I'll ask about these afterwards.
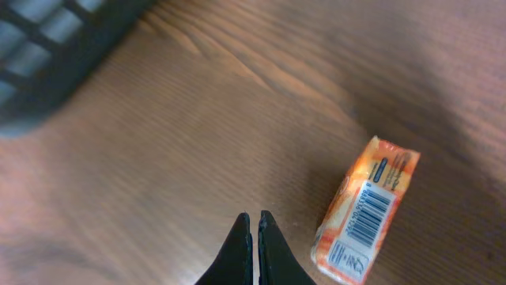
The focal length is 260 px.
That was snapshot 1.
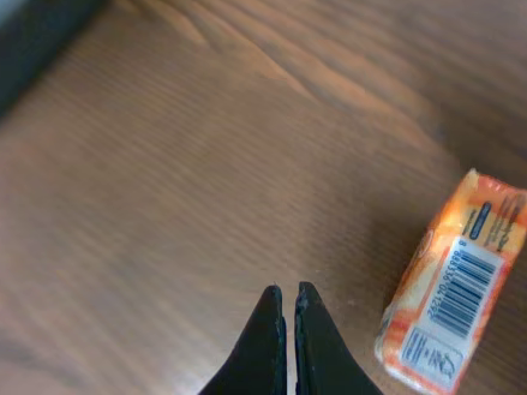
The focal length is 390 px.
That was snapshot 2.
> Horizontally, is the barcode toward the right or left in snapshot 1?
right
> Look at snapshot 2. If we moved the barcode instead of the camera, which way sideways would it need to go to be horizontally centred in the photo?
left
